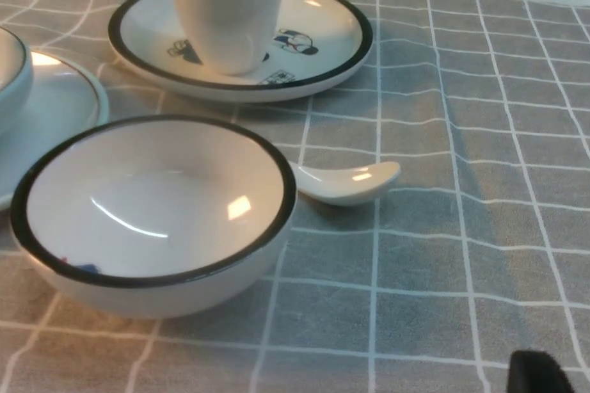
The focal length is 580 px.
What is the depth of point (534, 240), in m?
0.326
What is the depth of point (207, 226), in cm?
27.2
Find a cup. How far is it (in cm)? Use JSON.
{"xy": [230, 26], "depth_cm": 37.7}
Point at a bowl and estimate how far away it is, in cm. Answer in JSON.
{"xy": [153, 208], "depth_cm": 27.8}
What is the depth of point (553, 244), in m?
0.325
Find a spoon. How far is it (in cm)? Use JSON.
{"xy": [343, 187], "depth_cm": 31.5}
